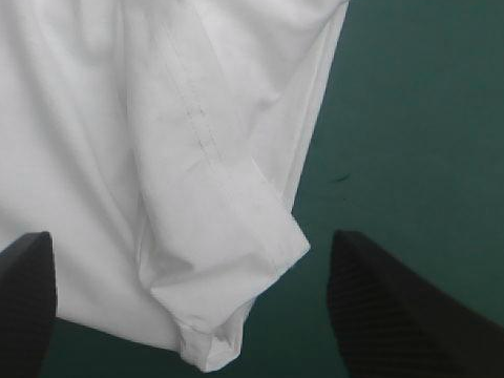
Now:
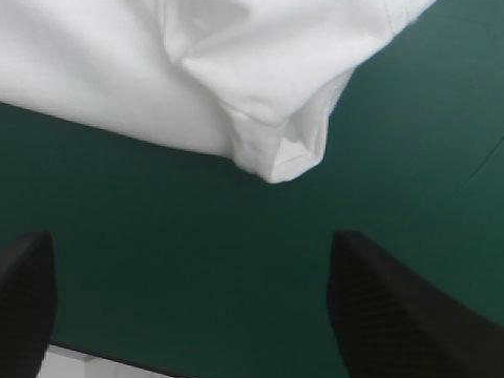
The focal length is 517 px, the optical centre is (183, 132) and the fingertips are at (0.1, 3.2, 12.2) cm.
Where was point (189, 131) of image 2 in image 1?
[151, 333]
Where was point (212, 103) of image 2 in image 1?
[167, 316]
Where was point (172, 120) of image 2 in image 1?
[140, 324]
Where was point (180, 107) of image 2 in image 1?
[146, 316]
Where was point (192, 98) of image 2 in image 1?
[155, 311]
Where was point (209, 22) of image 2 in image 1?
[168, 266]
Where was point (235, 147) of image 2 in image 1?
[181, 346]
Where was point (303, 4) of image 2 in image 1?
[225, 261]
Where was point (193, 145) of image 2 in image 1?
[153, 342]
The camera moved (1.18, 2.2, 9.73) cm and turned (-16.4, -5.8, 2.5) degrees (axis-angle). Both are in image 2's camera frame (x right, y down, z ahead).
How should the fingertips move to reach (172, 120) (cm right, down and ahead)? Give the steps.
Match in image 1: (140, 324)
Lens distortion: small
Corrected for the turn = (140, 324) rotated by (16.4, 5.8, -2.5) degrees = (199, 168)
Parallax in y = 168 - 120 = 48 px
Pixels from centre = 168 - 132 = 36 px
Depth = (focal length * move down - pixels from centre * move ahead) / parallax = (517 * 2.2 - 36 * 9.73) / 48 = (1137.4 - 350.28) / 48 = 787.12 / 48 = 16.4 cm
Right of the camera = (x - centre x) * depth / focal length = (172 - 183) * 16.4 / 517 = -0.3 cm
Down from the camera = (y - centre y) * depth / focal length = (120 - 132) * 16.4 / 517 = -0.4 cm
From the fingertips = (right, down, depth) - fingertips = (-0.3, -0.4, 16.4) - (0.1, 3.2, 12.2) = (-0.4, -3.6, 4.2) cm
Would the fingertips close on that exact spot? no
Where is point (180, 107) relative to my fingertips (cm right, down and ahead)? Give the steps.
Match in image 1: (146, 316)
Lens distortion: small
Corrected for the turn = (146, 316) rotated by (16.4, 5.8, -2.5) degrees = (204, 161)
Parallax in y = 161 - 107 = 54 px
Pixels from centre = 161 - 132 = 29 px
Depth = (focal length * move down - pixels from centre * move ahead) / parallax = (517 * 2.2 - 29 * 9.73) / 54 = (1137.4 - 282.17) / 54 = 855.23 / 54 = 15.8 cm
Right of the camera = (x - centre x) * depth / focal length = (180 - 183) * 15.8 / 517 = -0.1 cm
Down from the camera = (y - centre y) * depth / focal length = (107 - 132) * 15.8 / 517 = -0.8 cm
From the fingertips = (right, down, depth) - fingertips = (-0.1, -0.8, 15.8) - (0.1, 3.2, 12.2) = (-0.2, -4.0, 3.6) cm
Would the fingertips close on that exact spot? no
